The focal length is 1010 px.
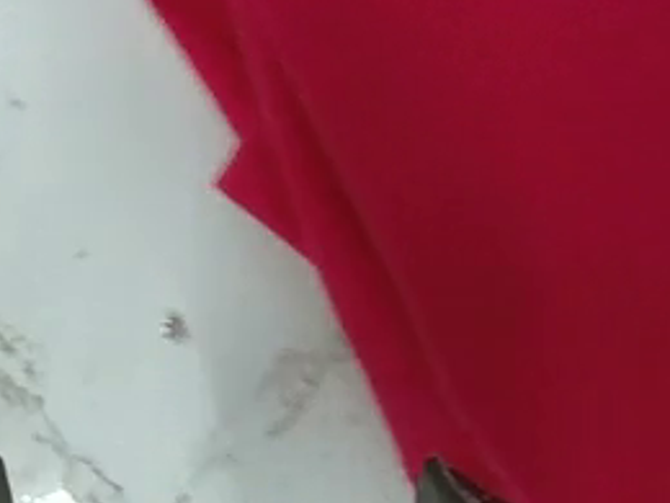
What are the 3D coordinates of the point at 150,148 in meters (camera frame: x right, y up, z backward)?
(-0.040, 0.022, -0.218)

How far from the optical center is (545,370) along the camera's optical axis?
0.175 metres

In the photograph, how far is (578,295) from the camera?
0.177 metres

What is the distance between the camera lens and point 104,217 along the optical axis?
217mm

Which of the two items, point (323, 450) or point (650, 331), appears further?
point (323, 450)

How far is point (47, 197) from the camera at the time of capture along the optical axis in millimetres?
218

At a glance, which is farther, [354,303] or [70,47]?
[70,47]

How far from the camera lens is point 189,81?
0.718ft

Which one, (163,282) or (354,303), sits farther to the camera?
(163,282)

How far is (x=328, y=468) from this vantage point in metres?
0.208

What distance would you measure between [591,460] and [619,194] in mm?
45

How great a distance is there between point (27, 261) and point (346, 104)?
8.3 cm

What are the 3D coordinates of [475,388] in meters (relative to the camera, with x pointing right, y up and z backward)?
(0.024, -0.024, -0.175)

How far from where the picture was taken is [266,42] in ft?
0.624

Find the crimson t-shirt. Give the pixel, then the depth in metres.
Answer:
(640, 117), 0.181 metres

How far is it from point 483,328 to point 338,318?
43 mm

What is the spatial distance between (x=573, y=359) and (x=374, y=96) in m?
0.057

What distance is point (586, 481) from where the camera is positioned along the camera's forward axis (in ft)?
0.564
